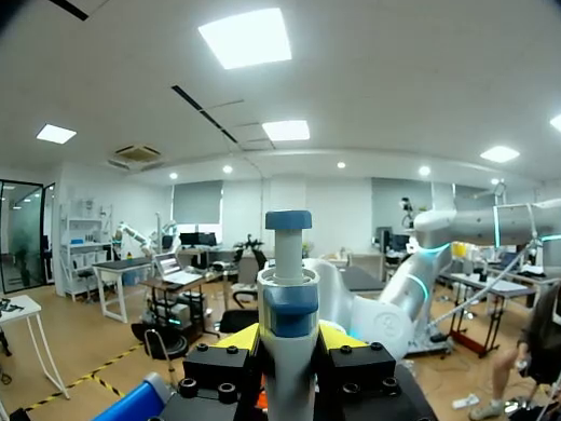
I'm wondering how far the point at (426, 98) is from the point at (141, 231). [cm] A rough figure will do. 604 cm
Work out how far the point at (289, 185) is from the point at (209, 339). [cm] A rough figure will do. 392 cm
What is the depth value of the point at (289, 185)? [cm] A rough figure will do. 537 cm
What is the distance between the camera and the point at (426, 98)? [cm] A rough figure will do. 189 cm
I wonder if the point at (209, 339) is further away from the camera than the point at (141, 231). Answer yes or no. No
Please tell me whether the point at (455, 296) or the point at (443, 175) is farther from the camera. The point at (443, 175)
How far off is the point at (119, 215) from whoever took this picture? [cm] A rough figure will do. 421 cm
